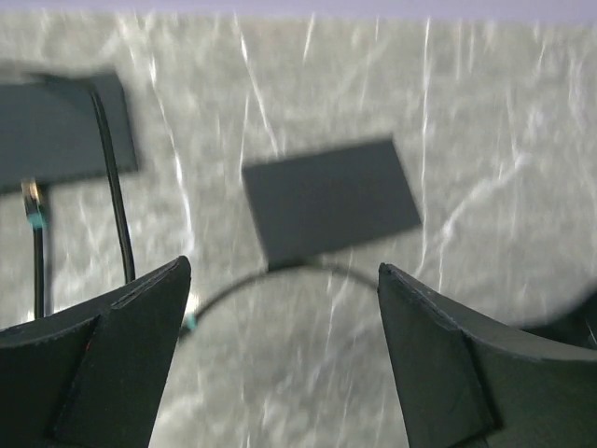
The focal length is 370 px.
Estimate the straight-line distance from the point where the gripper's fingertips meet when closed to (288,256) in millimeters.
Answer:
177

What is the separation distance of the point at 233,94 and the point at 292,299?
0.720ft

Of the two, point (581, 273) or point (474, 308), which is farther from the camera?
point (581, 273)

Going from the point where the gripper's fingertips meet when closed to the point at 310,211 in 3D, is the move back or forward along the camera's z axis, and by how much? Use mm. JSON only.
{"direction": "forward", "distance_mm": 190}

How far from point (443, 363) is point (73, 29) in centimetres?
45.3

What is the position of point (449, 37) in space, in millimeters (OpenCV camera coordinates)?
(191, -238, 455)

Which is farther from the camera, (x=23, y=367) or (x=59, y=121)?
(x=59, y=121)

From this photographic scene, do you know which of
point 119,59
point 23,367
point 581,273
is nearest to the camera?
point 23,367

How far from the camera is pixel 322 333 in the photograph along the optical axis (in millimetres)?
339

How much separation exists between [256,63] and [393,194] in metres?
0.205

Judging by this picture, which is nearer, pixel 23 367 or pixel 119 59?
pixel 23 367

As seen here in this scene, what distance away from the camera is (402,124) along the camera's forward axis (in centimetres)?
41.1

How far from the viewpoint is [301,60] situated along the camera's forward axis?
0.409m

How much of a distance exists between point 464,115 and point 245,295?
0.327 metres

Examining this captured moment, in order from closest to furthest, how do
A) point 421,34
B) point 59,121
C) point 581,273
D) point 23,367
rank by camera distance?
point 23,367 < point 59,121 < point 581,273 < point 421,34

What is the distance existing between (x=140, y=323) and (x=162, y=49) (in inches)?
14.29

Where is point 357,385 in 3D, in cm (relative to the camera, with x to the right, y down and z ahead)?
(5.5, 14.5, 33.3)

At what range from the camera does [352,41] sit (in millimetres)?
427

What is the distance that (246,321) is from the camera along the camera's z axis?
330 millimetres

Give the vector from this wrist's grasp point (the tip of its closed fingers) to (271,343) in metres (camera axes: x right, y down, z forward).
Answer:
(-0.017, 0.087, 0.180)

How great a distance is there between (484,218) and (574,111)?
0.212 m

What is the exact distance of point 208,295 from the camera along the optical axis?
12.97 inches

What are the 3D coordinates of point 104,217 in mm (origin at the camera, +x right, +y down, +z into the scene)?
(-176, -8, 330)

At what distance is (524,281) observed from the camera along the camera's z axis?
38.9 centimetres

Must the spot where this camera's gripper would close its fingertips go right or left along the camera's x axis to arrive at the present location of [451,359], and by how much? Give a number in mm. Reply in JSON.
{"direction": "right", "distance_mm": 39}

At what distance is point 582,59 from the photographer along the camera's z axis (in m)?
0.488

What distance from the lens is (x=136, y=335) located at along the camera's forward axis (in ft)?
0.334
